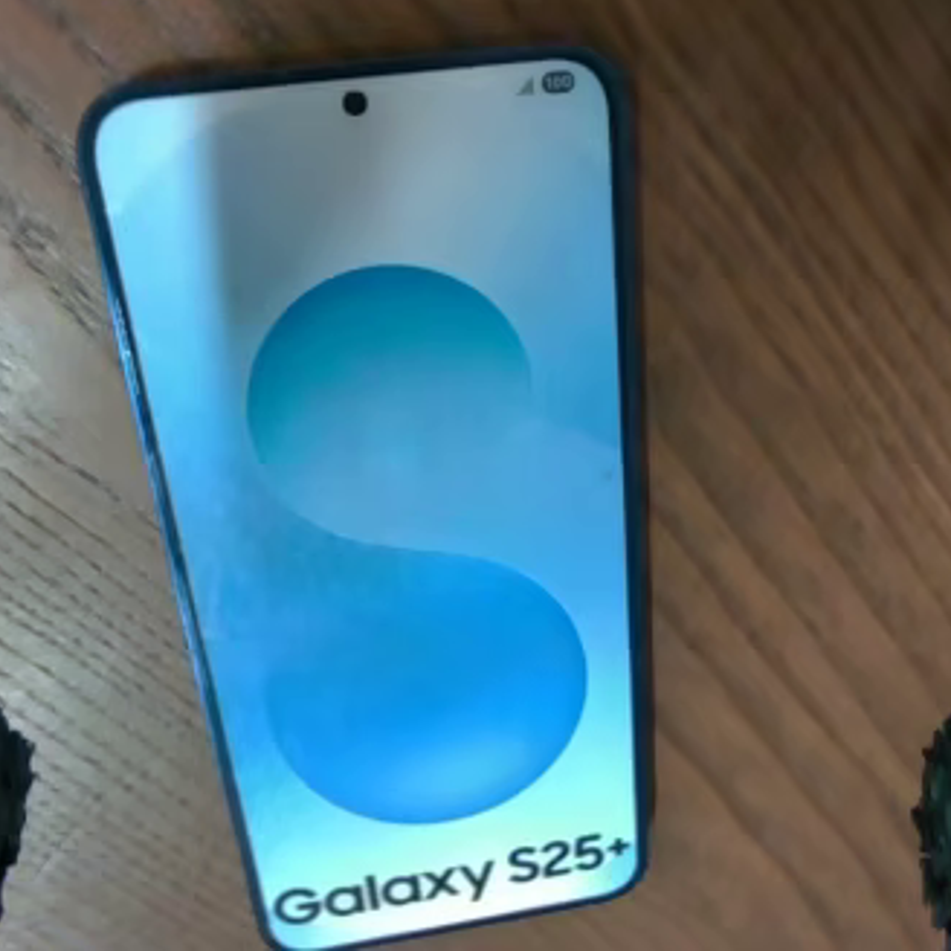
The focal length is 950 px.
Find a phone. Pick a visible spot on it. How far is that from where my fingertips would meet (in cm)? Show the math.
Where the fingertips would meet: pixel (470, 763), depth ≈ 9.5 cm
Phone: pixel (366, 216), depth ≈ 13.6 cm
Ahead = object depth - fingertip depth = 13.6 - 9.5 = 4.1 cm
Right of the fingertips ≈ -1.5 cm
Down from the fingertips ≈ -6.4 cm
Total distance = √(ahead² + right² + down²) = √(4.1² + (-1.5)² + (-6.4)²) = 7.7 cm
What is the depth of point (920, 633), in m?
0.192
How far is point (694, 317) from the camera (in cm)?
16.0
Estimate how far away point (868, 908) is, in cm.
21.6
